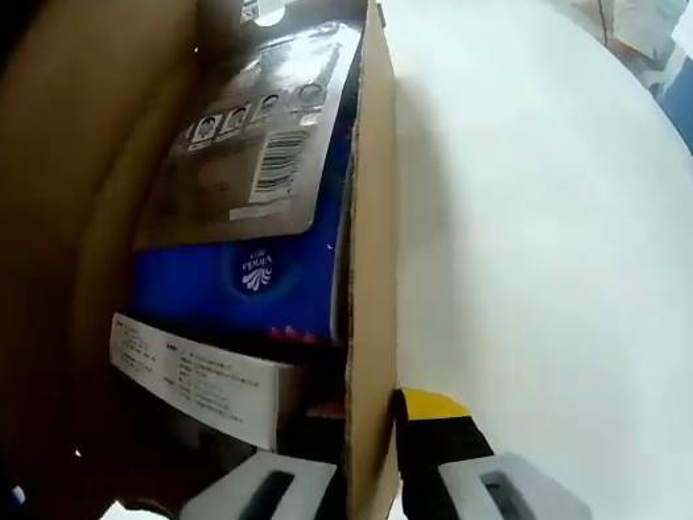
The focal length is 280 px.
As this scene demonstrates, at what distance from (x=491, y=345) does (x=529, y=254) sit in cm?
5.1

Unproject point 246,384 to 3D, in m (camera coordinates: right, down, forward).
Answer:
(-0.033, 0.040, 0.080)

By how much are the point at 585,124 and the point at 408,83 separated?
143 mm

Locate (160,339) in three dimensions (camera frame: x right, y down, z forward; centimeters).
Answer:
(-8.2, 3.3, 9.8)

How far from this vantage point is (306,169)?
3.93 inches

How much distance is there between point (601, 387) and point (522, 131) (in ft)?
0.536

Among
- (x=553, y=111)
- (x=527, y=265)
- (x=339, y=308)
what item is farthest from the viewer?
(x=553, y=111)

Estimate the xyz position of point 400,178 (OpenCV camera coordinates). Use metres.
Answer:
(0.031, -0.049, 0.159)

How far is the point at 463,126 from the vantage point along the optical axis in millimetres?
158

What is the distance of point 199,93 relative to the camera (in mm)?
152

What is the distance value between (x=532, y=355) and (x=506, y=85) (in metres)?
0.197

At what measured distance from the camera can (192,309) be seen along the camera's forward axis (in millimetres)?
104

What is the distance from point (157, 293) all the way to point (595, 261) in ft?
0.747

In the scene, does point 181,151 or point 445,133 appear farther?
point 445,133

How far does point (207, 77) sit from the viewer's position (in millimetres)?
156

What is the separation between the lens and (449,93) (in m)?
0.172

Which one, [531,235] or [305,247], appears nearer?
[305,247]

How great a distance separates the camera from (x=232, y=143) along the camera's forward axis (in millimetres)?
121

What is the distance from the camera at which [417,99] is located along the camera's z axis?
17.8 cm

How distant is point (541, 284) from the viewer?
0.370 ft

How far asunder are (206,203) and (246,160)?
0.026 meters

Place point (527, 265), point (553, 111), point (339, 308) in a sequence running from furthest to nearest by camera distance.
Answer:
point (553, 111)
point (527, 265)
point (339, 308)
